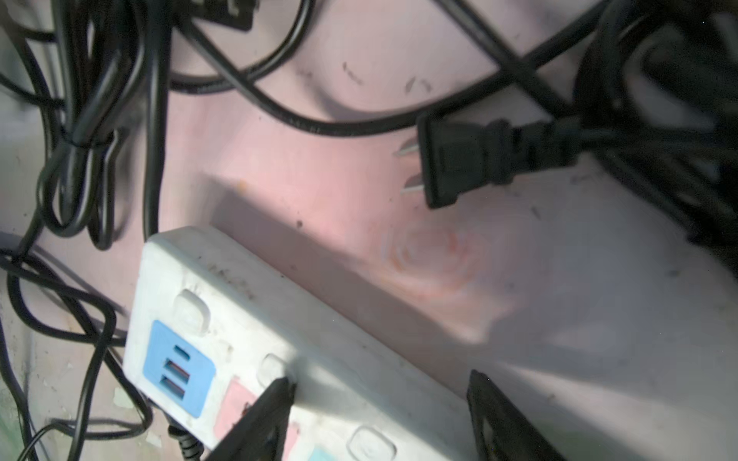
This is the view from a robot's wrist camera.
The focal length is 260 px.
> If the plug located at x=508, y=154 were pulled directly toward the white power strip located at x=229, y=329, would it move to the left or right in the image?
left
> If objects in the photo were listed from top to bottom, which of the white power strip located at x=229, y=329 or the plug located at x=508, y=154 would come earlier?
the plug
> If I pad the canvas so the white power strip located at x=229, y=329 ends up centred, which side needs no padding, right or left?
right
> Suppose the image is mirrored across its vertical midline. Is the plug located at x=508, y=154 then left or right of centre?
left
